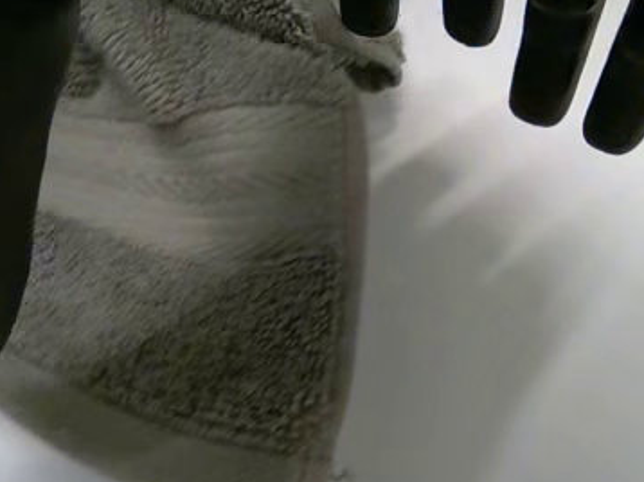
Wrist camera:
Distance between the spot at [502, 357] and the spot at [596, 319] please
Measure in centimetres.
Answer: 3.9
Camera-to-spot at [470, 432] range (centimetres)?
Answer: 23.5
How far is the spot at [456, 299] from where the picture was taken (centimetres)?
Answer: 25.5
how far away is the spot at [596, 319] from the camera in this shot
Measure in centimetres.
Answer: 25.5
Distance of the spot at [567, 463] from the lens (centimetres)?
Answer: 23.2
I'd like the distance from the camera to the spot at [438, 414]. Measure in centimetres.
Answer: 23.7
